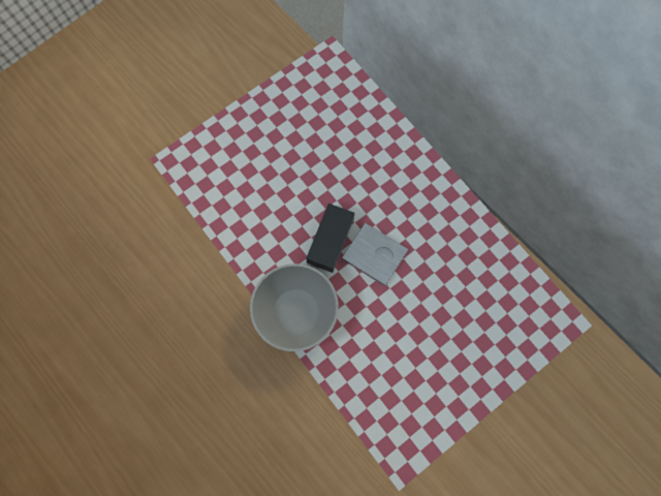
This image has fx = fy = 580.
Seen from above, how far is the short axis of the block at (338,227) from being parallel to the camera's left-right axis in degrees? About 21 degrees.
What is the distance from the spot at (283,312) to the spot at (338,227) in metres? About 0.135 m.
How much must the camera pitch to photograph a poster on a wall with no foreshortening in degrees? About 75 degrees.
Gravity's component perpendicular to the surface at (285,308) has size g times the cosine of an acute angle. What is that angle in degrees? About 1 degree.
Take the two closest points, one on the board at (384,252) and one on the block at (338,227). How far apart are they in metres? About 0.004 m.
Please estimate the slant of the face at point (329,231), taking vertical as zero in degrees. About 90 degrees.
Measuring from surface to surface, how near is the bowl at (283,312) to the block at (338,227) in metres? About 0.015 m.
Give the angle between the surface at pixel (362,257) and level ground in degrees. About 0 degrees.
